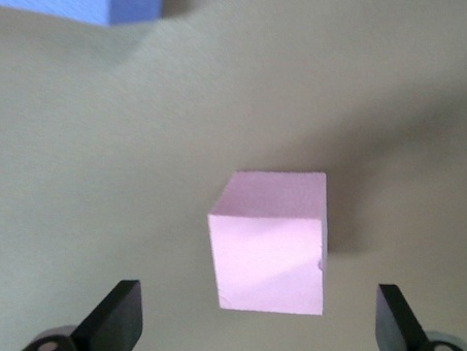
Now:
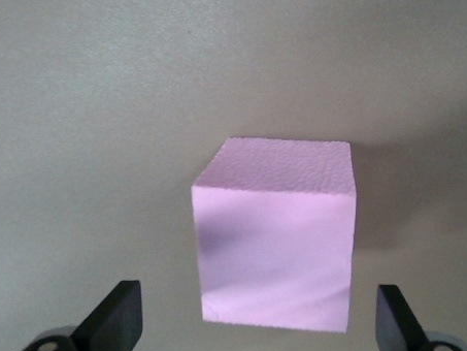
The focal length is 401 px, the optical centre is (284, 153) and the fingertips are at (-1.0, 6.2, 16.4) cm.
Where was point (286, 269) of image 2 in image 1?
[278, 271]
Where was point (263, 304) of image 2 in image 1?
[262, 296]
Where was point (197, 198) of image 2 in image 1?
[212, 223]
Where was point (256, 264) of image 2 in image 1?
[257, 269]
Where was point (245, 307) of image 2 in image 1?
[250, 299]
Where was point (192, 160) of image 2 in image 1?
[208, 189]
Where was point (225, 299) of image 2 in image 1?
[235, 294]
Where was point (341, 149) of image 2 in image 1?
[319, 179]
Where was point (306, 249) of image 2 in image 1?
[290, 257]
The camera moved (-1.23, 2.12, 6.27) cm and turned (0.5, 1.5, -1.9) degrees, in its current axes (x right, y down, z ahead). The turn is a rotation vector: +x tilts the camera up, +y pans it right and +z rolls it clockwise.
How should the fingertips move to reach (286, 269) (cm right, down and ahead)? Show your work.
In image 1: (278, 271)
Lens distortion: small
Without the rotation = (278, 271) rotated by (-0.5, -1.5, 1.9) degrees = (263, 274)
Shift in x = 263 - 286 = -23 px
Pixels from centre = 263 - 284 = -21 px
Depth = (focal length · move right - pixels from centre · move ahead) / shift = (401 · (-1.23) - (-21) · 6.27) / (-23) = (-493.23 - (-131.67)) / (-23) = -361.56 / (-23) = 15.7 cm
Right of the camera = (x - centre x) · depth / focal length = (286 - 284) · 15.7 / 401 = 0.1 cm
Down from the camera = (y - centre y) · depth / focal length = (269 - 153) · 15.7 / 401 = 4.5 cm
From the fingertips = (right, down, depth) - fingertips = (0.1, 4.5, 15.7) - (-1.0, 6.2, 16.4) = (1.1, -1.7, -0.7) cm
If I closed now, would that point be between the fingertips? maybe
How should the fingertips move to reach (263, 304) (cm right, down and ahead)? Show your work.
In image 1: (262, 296)
Lens distortion: small
Without the rotation = (262, 296) rotated by (-0.5, -1.5, 1.9) degrees = (247, 299)
Shift in x = 247 - 263 = -16 px
Pixels from centre = 247 - 284 = -37 px
Depth = (focal length · move right - pixels from centre · move ahead) / shift = (401 · (-1.23) - (-37) · 6.27) / (-16) = (-493.23 - (-231.99)) / (-16) = -261.24 / (-16) = 16.3 cm
Right of the camera = (x - centre x) · depth / focal length = (263 - 284) · 16.3 / 401 = -0.9 cm
Down from the camera = (y - centre y) · depth / focal length = (304 - 153) · 16.3 / 401 = 6.1 cm
From the fingertips = (right, down, depth) - fingertips = (-0.9, 6.1, 16.3) - (-1.0, 6.2, 16.4) = (0.1, -0.1, -0.1) cm
If I closed now, would that point be between the fingertips? yes
